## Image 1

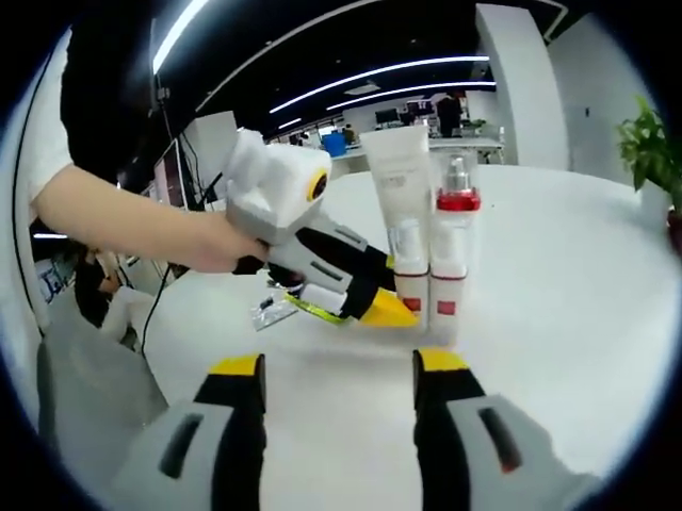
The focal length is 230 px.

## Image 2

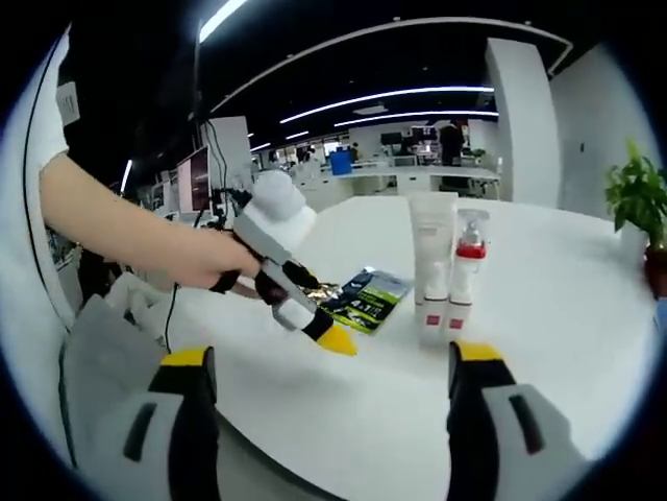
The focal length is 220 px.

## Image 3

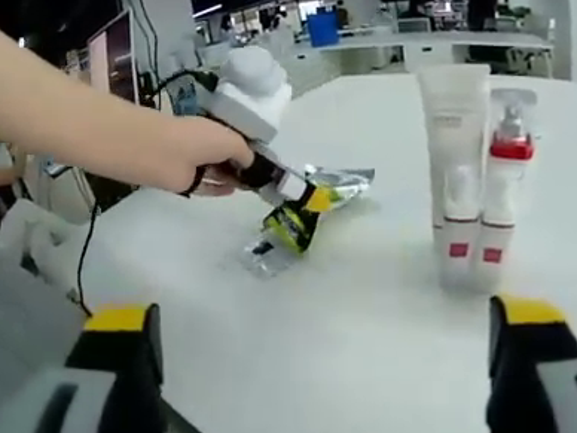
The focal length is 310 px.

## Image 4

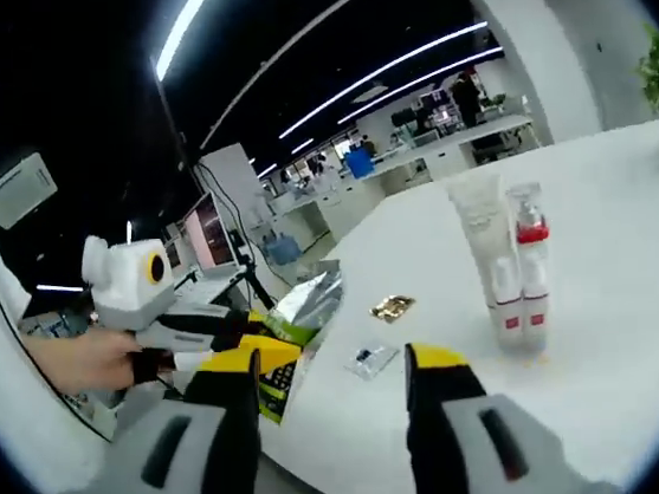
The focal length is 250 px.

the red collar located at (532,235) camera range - 0.177 m
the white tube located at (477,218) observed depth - 0.217 m
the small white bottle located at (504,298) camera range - 0.187 m
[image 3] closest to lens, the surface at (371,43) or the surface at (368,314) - the surface at (368,314)
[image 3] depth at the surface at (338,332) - 0.252 m
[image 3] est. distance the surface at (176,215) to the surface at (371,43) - 2.472 m
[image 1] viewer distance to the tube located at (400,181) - 0.179 m
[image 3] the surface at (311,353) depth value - 0.241 m
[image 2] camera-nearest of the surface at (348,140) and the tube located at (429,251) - the tube located at (429,251)
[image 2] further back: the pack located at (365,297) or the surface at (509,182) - the surface at (509,182)
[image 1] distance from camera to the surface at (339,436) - 0.130 m
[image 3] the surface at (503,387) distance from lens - 0.062 m
